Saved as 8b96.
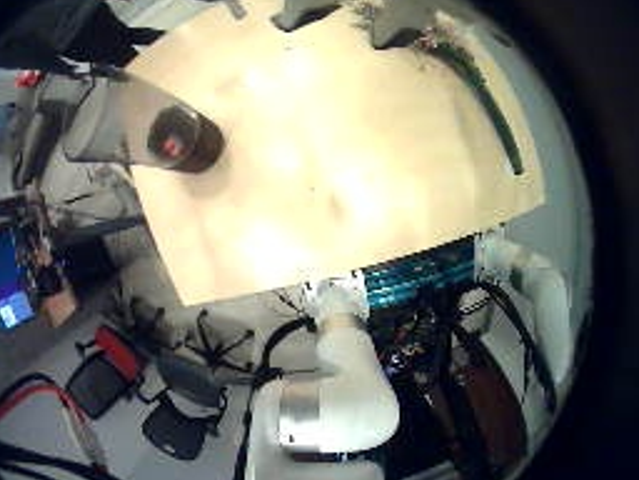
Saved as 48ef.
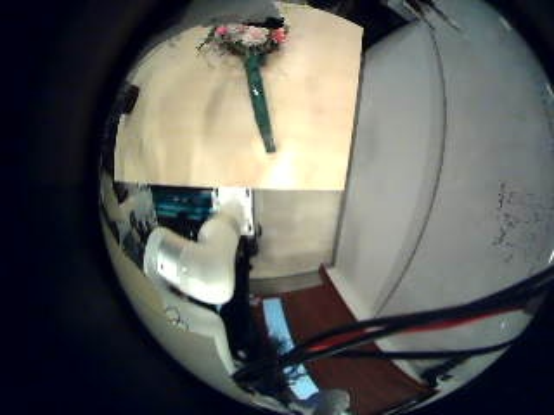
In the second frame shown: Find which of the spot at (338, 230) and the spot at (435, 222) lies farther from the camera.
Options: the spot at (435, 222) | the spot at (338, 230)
the spot at (338, 230)
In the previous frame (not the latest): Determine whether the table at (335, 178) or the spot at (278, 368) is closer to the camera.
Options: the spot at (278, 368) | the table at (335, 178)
the table at (335, 178)
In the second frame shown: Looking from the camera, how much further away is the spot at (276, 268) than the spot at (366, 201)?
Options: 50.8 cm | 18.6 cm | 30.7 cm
18.6 cm
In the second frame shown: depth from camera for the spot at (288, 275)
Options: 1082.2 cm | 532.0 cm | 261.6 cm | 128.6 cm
128.6 cm
